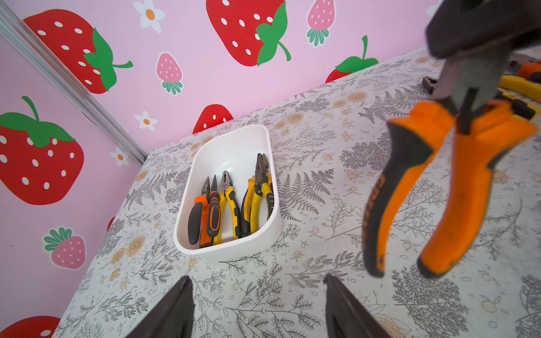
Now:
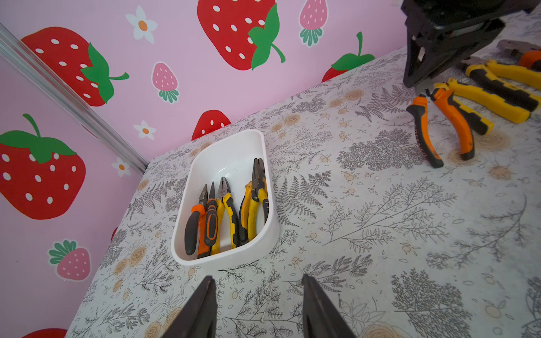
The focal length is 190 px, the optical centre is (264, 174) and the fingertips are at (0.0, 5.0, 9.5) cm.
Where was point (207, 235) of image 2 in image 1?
[210, 226]
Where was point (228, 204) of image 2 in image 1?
[230, 197]
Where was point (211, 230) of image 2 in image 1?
[214, 221]
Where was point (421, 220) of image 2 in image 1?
[421, 219]
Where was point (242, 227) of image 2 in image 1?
[244, 220]
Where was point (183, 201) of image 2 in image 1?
[186, 192]
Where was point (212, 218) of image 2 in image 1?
[214, 210]
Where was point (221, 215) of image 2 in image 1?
[223, 208]
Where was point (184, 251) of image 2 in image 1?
[187, 240]
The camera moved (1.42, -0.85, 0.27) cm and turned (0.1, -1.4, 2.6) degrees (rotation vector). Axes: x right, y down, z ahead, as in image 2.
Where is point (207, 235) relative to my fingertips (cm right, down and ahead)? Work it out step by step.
In image 1: (210, 226)
Lens distortion: small
Corrected for the turn = (210, 226) rotated by (-0.1, 1.4, -2.6) degrees = (217, 228)
Shift in x = 217 - 207 = 10 px
Pixels from centre = 217 - 264 = -47 px
Depth = (focal length * move right - pixels from centre * move ahead) / shift = (190 * 1.42 - (-47) * 0.27) / 10 = (269.8 - (-12.69)) / 10 = 282.49 / 10 = 28.2 cm
Right of the camera ≈ -8.4 cm
Down from the camera ≈ 8.5 cm
Offset = (right, down, depth) - fingertips = (-8.4, 8.5, 28.2) - (0.0, 5.0, 9.5) = (-8.4, 3.5, 18.7) cm
Is that point where the fingertips would close? no
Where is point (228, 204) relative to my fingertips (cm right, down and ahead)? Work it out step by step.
In image 1: (230, 197)
Lens distortion: small
Corrected for the turn = (230, 197) rotated by (-0.1, 1.4, -2.6) degrees = (236, 199)
Shift in x = 236 - 228 = 8 px, too small to triangulate
Depth ≈ 34.4 cm
Right of the camera ≈ -6.5 cm
Down from the camera ≈ 5.1 cm
Offset = (right, down, depth) - fingertips = (-6.5, 5.1, 34.4) - (0.0, 5.0, 9.5) = (-6.5, 0.1, 24.9) cm
Is that point where the fingertips would close? no
